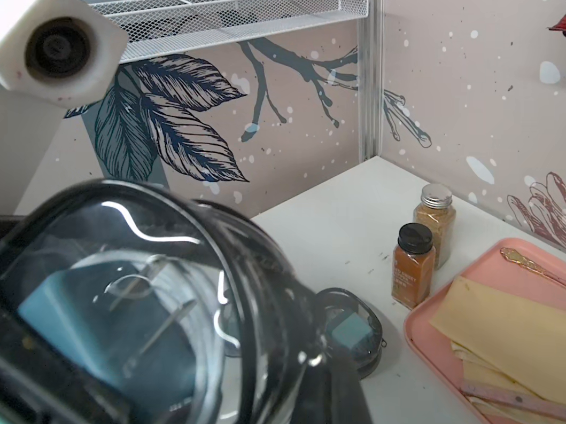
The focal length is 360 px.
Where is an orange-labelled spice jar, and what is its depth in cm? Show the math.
Position in the image: (412, 254)
Endpoints: (410, 308), (416, 223)
Span in pixels = √((416 − 410)² + (308 − 223)²) = 85 px
Physical span ≈ 11.0 cm
Distance from the camera = focal length × physical span / span in pixels = 360 × 11.0 / 85 = 46.6 cm
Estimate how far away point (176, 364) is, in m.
0.079
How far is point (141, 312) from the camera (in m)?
0.081
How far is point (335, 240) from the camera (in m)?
0.616
